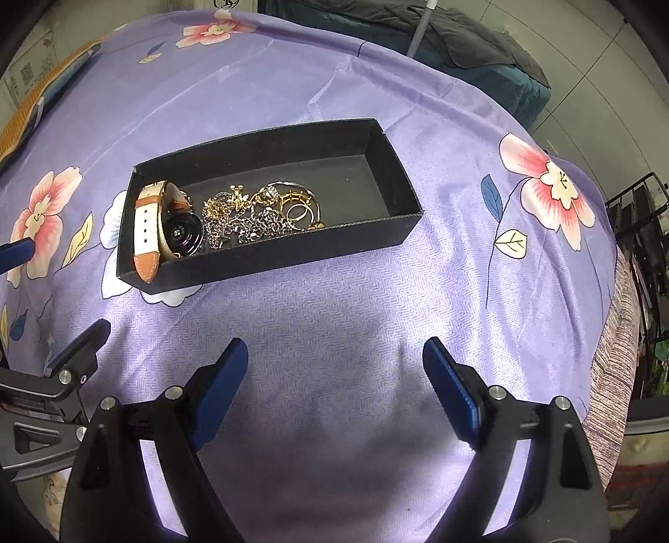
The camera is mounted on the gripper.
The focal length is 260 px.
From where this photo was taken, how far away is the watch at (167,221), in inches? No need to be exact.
roughly 7 in

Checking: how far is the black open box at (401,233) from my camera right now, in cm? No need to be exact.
roughly 17 cm

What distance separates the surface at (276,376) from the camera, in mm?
roughly 146 mm

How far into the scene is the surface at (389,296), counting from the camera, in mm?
roughly 170 mm

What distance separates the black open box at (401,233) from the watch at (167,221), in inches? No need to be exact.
roughly 7 in

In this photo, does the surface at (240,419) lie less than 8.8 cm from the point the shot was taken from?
no

